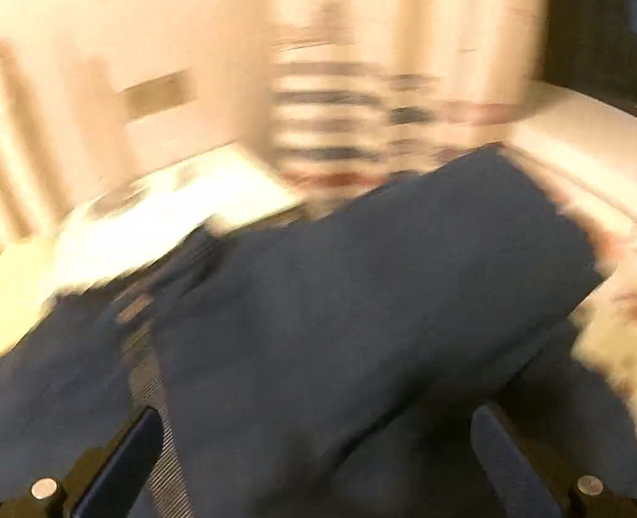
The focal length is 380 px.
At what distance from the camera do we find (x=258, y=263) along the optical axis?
0.310m

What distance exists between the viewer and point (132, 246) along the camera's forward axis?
673 millimetres

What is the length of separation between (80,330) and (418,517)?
286 mm

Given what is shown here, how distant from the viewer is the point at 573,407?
17.6 cm

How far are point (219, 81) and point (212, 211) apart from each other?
1.374 feet

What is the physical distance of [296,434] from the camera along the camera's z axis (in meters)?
0.193

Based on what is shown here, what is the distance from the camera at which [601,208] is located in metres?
0.367

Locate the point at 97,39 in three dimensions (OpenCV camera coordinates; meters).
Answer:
(-0.523, -0.546, 0.686)

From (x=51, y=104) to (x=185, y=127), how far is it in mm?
371

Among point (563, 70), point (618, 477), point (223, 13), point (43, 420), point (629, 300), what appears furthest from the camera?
point (223, 13)

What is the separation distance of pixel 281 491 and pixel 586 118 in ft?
2.283

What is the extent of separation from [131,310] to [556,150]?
0.506 m

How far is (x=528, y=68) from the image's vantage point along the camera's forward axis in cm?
37.6

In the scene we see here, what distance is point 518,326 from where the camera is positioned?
0.168m

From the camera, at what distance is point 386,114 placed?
627 mm

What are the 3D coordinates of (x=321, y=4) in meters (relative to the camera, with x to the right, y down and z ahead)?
(0.005, -0.501, 0.622)

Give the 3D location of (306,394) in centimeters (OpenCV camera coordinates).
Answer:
(-0.7, 7.7, 20.8)

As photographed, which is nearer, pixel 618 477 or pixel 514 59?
pixel 618 477

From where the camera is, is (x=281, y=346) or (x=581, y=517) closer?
(x=581, y=517)

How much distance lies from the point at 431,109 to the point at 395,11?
7.10 inches

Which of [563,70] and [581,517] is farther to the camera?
[563,70]

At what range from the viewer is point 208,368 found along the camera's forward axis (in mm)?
235

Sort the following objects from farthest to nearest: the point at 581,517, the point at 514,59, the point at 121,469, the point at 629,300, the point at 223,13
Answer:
the point at 223,13
the point at 514,59
the point at 629,300
the point at 121,469
the point at 581,517
